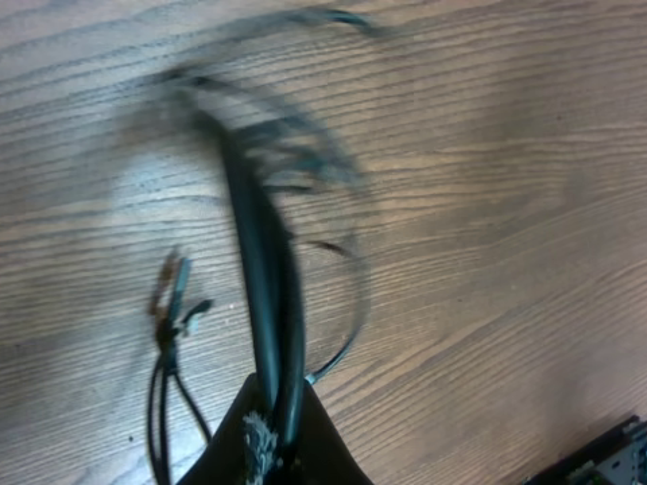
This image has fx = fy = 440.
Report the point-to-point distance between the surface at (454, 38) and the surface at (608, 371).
The straight-line distance between the surface at (454, 38) and the surface at (608, 371) is 43.2 cm.
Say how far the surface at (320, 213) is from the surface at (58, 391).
A straight line from the surface at (320, 213) to the surface at (58, 391) would be 20.6 cm long.
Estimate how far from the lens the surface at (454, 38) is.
In this image, the depth of the surface at (454, 38) is roughly 36.7 cm.
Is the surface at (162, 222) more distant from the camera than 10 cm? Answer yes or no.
Yes
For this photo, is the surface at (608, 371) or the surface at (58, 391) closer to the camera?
Depth-wise, of the surface at (608, 371) and the surface at (58, 391), the nearer is the surface at (58, 391).
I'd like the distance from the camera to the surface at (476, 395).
From the lens, the surface at (476, 395) is about 43.5 cm away.
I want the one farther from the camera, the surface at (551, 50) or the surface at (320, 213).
Of the pair the surface at (551, 50) and the surface at (320, 213), the one farther out is the surface at (551, 50).
